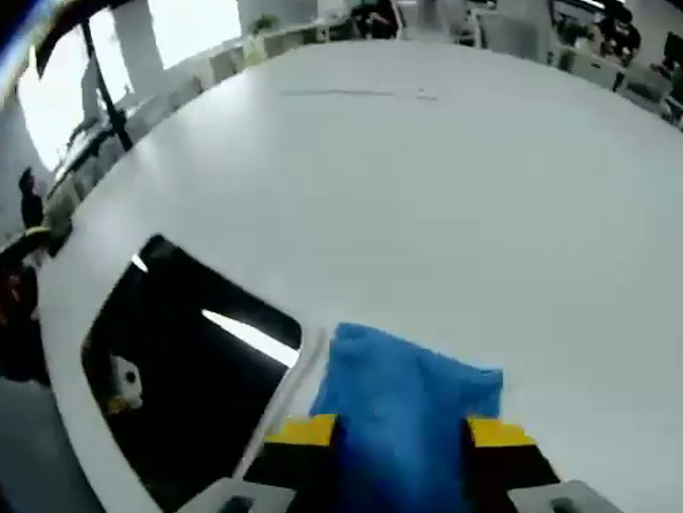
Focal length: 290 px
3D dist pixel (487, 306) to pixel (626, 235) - 9.3 in
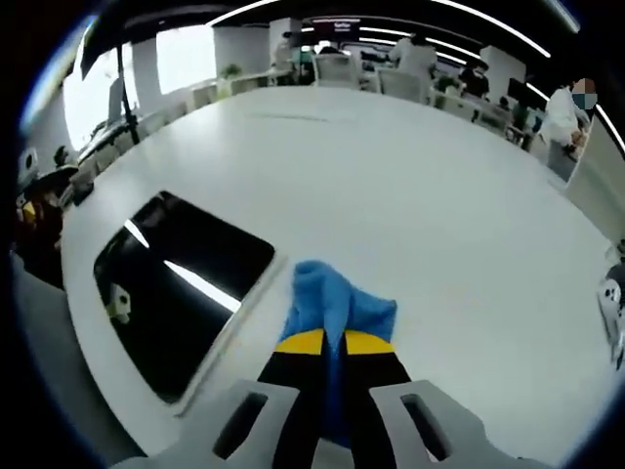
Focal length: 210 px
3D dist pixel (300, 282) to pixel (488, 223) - 9.9 in
